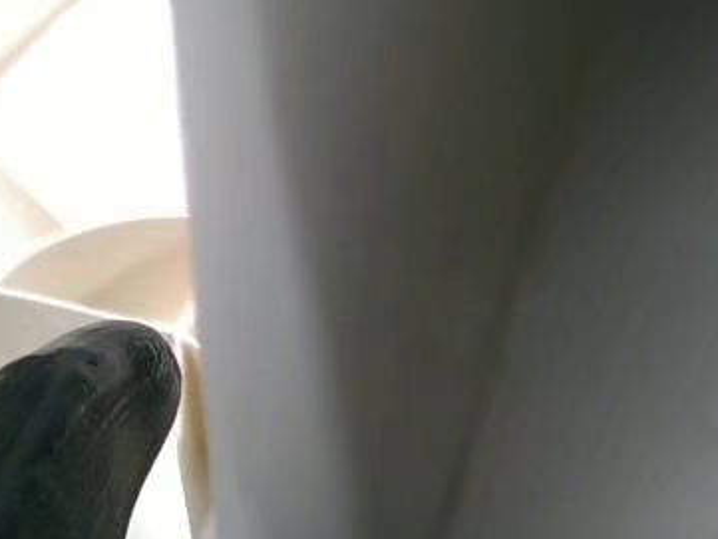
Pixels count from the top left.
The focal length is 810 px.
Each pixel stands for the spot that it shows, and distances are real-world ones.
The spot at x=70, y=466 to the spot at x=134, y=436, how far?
0.5 inches
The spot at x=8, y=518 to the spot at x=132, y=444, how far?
0.8 inches
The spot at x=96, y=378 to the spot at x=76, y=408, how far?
0.2 inches
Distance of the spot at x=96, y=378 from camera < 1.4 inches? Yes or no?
no
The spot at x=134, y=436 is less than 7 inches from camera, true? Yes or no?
yes
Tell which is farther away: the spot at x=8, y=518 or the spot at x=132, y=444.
the spot at x=132, y=444
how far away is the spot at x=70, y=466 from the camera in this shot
2.6 inches
